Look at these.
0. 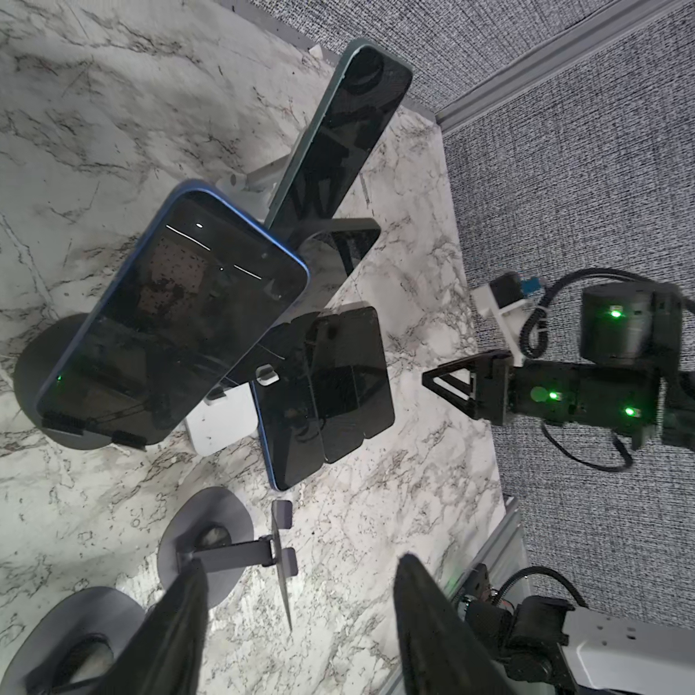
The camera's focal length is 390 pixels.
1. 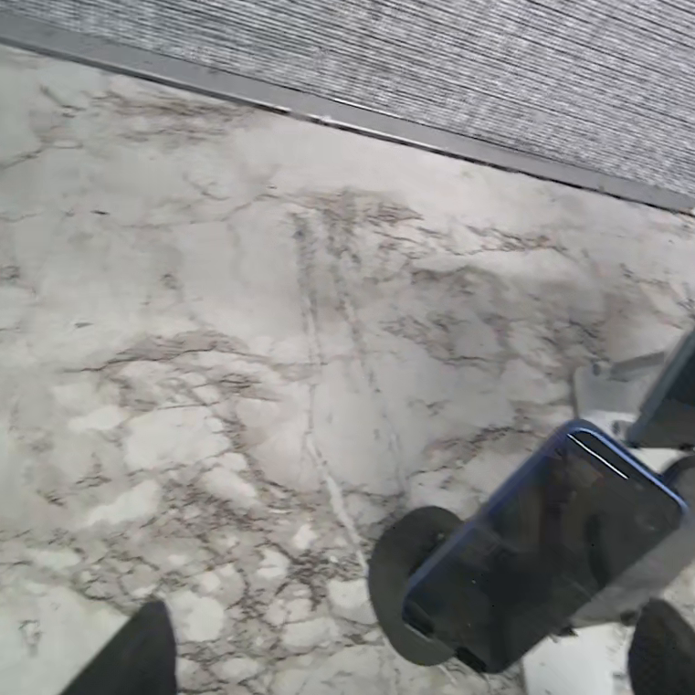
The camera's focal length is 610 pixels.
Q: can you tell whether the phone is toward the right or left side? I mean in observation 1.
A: right
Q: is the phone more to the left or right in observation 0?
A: left
